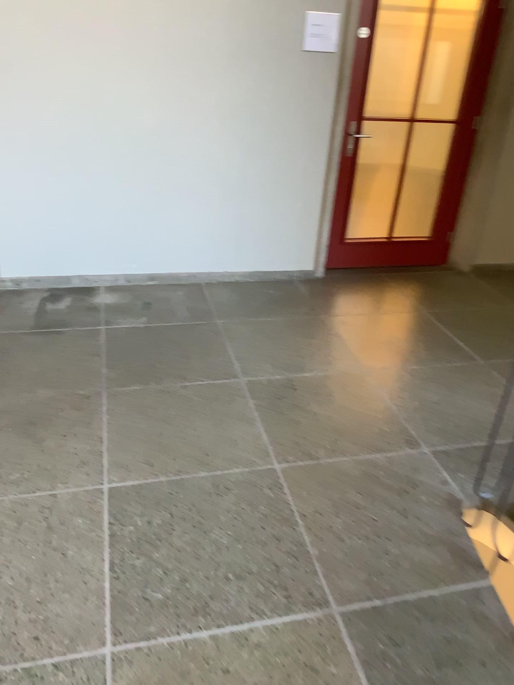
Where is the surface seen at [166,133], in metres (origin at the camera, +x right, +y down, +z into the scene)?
(-0.56, -1.25, 3.53)

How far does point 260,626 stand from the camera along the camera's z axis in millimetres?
1708

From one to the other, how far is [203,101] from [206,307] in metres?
1.27

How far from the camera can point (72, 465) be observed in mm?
2271

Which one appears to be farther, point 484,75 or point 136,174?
point 484,75

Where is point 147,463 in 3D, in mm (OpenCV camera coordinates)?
(-442, 520, 2312)

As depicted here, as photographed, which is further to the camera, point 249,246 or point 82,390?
point 249,246

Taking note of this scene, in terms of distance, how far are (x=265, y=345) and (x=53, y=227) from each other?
1590 mm

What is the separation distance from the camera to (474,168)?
4203 millimetres

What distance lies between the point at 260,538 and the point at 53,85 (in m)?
2.76

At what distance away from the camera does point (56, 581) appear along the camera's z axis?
180 cm

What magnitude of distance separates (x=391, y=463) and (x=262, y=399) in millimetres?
695

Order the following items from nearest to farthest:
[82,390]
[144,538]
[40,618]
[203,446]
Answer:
[40,618] → [144,538] → [203,446] → [82,390]

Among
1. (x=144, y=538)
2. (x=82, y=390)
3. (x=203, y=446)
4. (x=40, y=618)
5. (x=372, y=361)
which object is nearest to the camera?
(x=40, y=618)

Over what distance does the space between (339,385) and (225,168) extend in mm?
1682

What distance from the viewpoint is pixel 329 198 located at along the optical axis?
3969 mm

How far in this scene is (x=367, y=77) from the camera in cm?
380

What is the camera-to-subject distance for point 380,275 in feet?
14.3

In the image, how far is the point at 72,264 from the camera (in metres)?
3.80

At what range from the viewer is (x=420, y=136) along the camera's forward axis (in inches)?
160

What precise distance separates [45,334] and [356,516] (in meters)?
2.04

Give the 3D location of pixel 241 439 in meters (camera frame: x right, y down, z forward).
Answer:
(-0.07, 0.46, 2.50)

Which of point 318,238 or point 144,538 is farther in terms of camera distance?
point 318,238
